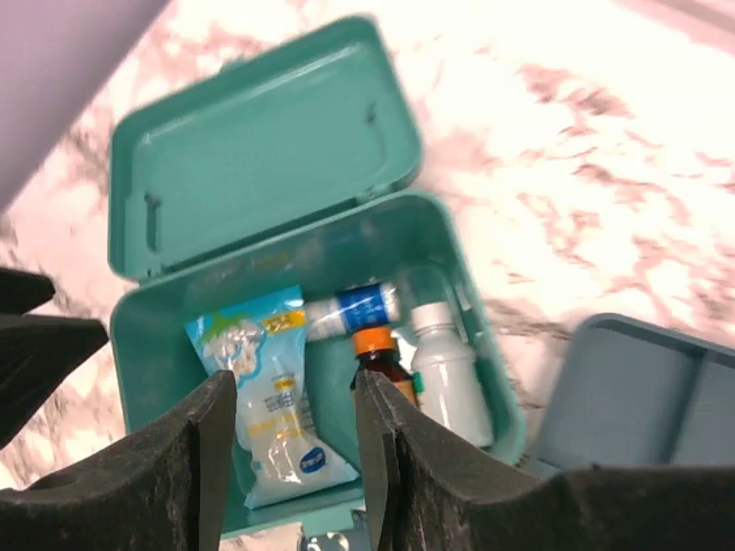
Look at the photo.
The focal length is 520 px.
The blue label located at (361, 304) lies at roughly 37.3 centimetres from the camera.
The orange cap located at (376, 339) lies at roughly 36.0 centimetres from the camera.
The white bottle located at (449, 391) lies at roughly 33.4 centimetres from the camera.
The real-world distance between the orange cap located at (376, 339) and the white bottle located at (449, 391) is approximately 6.1 centimetres.
